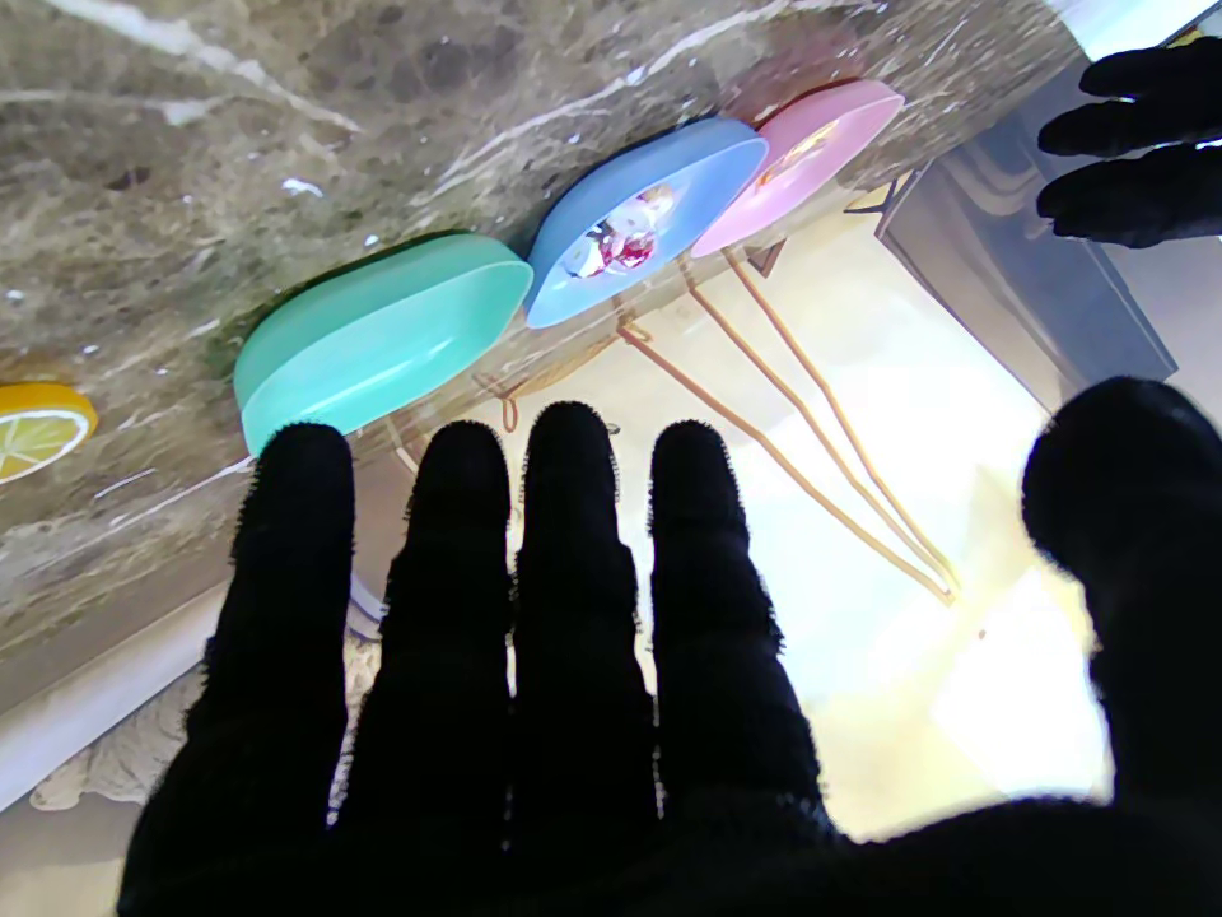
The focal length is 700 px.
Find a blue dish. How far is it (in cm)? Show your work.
Position in the image: (619, 190)
Opposite edges: (533, 277), (761, 137)
Size in the image = √((761 - 533)² + (277 - 137)²) = 268 px
True size ≈ 12.2 cm
Depth = focal length · true size / size in the image = 700 · 12.2 / 268 = 31.9 cm
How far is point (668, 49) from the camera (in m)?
0.239
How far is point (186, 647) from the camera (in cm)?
46.5
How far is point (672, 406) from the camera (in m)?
0.749
